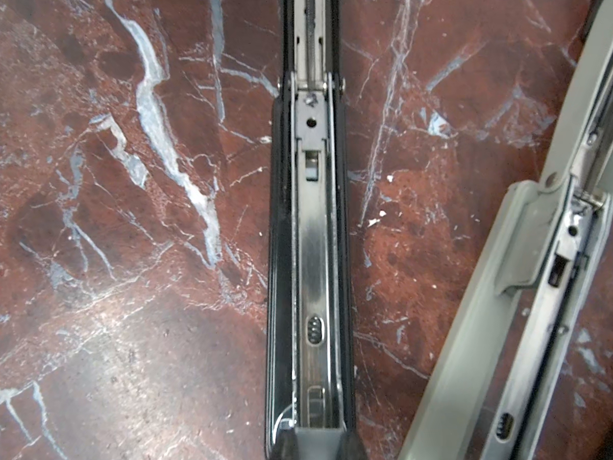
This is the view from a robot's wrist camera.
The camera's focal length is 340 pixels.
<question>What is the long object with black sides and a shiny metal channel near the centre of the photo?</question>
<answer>An open stapler</answer>
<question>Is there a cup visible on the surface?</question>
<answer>No, there is no cup visible in the photo.</answer>
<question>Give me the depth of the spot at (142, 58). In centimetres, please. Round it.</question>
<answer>About 16 cm.</answer>
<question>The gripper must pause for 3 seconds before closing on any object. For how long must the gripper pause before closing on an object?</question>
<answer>The gripper must pause for 3 seconds.</answer>
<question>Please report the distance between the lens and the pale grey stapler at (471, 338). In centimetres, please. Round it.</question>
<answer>About 14 cm.</answer>
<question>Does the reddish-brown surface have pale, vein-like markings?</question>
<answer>Yes, it does</answer>
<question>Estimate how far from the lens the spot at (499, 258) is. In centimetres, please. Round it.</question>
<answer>About 14 cm.</answer>
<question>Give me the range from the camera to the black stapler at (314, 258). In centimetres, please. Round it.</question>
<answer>About 12 cm.</answer>
